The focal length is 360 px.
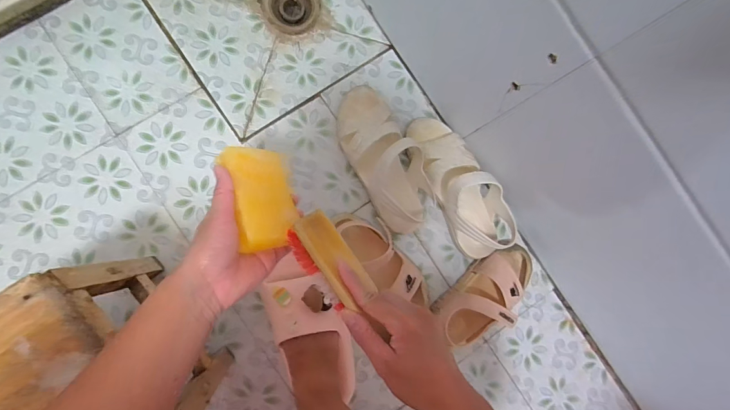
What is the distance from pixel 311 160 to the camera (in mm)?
585

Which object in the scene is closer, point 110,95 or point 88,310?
point 88,310

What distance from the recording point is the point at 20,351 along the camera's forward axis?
0.282 metres

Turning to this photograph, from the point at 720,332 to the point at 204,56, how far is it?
778 millimetres

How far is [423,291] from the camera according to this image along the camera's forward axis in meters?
0.565

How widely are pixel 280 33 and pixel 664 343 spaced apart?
75.8 cm

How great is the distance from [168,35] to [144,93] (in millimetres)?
101

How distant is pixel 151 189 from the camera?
541 millimetres

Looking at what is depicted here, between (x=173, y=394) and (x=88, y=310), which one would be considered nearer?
(x=173, y=394)

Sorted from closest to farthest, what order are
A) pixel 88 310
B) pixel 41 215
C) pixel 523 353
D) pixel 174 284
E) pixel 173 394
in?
1. pixel 173 394
2. pixel 174 284
3. pixel 88 310
4. pixel 41 215
5. pixel 523 353

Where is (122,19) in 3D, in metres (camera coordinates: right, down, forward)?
(-0.380, -0.291, 0.555)

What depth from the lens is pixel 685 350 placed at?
49.8 centimetres

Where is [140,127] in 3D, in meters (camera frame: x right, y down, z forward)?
(-0.349, -0.120, 0.548)

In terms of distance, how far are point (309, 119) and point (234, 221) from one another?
12.15 inches

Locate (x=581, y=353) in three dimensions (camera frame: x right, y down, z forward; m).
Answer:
(0.381, 0.261, 0.645)

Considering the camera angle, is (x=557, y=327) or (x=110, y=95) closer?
(x=110, y=95)

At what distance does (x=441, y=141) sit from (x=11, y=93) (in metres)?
0.657

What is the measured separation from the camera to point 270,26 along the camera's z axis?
60.5 cm

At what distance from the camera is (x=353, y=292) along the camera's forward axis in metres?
0.330

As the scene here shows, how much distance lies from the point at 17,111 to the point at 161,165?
22.0cm

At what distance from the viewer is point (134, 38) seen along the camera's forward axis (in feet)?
1.826

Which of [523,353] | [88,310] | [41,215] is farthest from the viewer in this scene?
[523,353]

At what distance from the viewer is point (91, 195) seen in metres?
0.529
